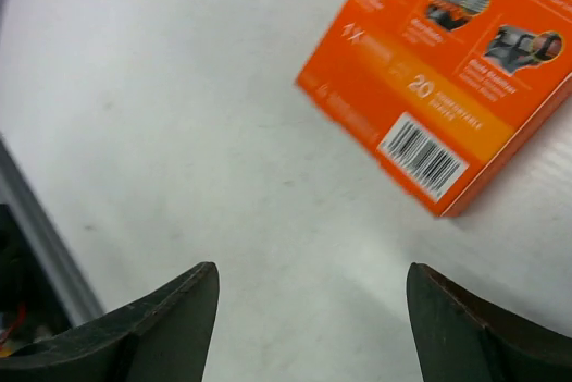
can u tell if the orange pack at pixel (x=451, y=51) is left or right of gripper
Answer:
Right
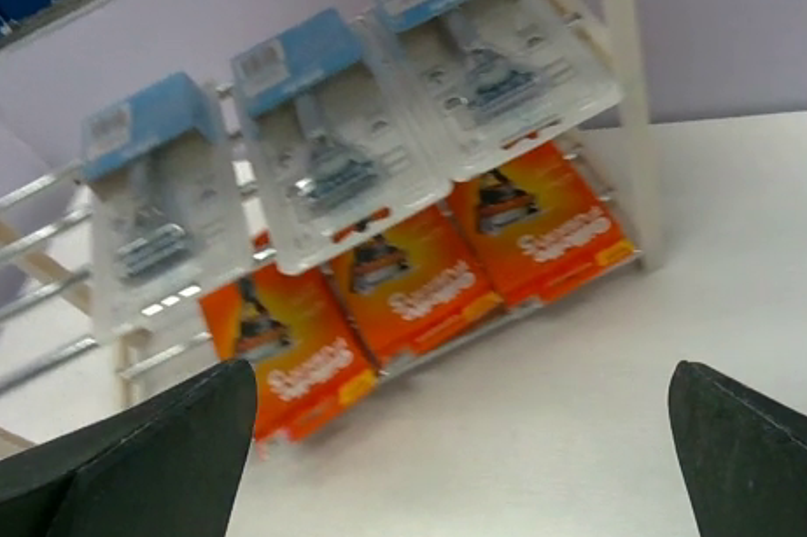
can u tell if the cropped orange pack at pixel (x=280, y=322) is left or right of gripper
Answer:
Left
